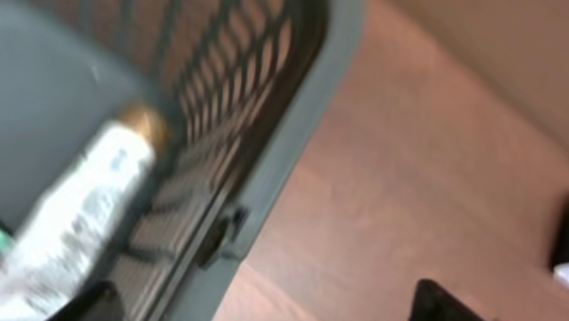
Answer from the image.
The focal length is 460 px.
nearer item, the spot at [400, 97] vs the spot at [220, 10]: the spot at [220, 10]
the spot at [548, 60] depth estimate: 561 millimeters
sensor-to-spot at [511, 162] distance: 613 millimeters
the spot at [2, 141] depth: 381 millimeters
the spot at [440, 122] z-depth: 585 millimeters
